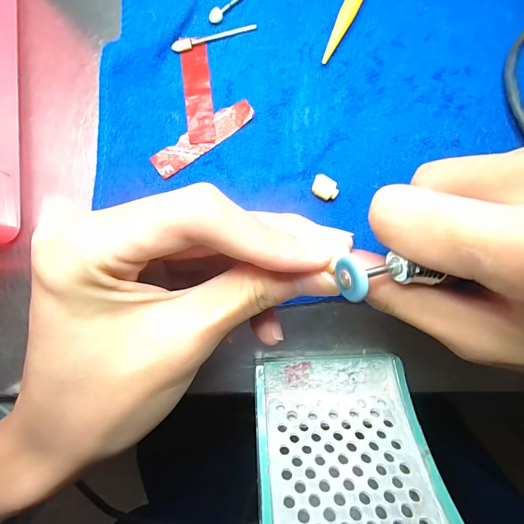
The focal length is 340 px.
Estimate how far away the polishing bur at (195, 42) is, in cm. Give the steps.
Edges: (171, 50), (255, 24)
Actual size ≈ 4.7 cm
Apparent size = √((255 − 171)² + (50 − 24)²) = 88 px
Depth = focal length × actual size ÷ apparent size = 340 × 4.7 ÷ 88 = 18.2 cm
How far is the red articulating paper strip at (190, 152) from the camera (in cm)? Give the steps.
Edges: (155, 170), (250, 106)
Actual size ≈ 6.0 cm
Apparent size = √((250 − 155)² + (170 − 106)²) = 115 px
Depth = focal length × actual size ÷ apparent size = 340 × 6.0 ÷ 115 = 17.7 cm
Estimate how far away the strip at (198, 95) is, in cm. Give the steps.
Edges: (193, 47), (202, 143)
Actual size ≈ 5.1 cm
Apparent size = √((202 − 193)² + (143 − 47)²) = 96 px
Depth = focal length × actual size ÷ apparent size = 340 × 5.1 ÷ 96 = 18.1 cm
